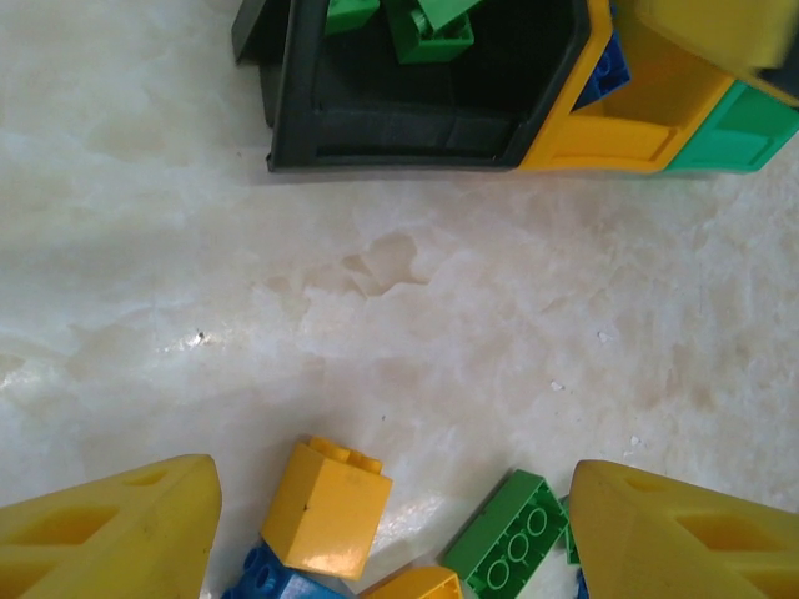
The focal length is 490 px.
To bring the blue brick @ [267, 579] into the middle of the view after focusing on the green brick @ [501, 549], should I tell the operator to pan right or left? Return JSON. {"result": "left"}
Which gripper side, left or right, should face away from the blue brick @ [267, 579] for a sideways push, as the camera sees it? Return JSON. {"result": "right"}
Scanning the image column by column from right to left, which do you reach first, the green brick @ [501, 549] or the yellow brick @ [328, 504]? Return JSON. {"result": "the green brick"}
